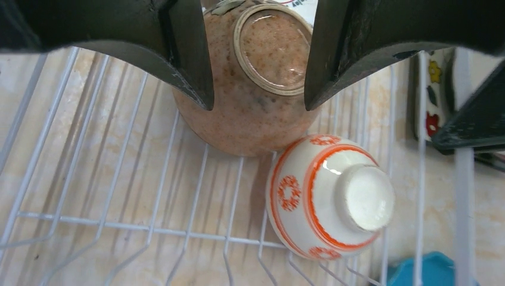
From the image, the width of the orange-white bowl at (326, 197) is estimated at 98mm.
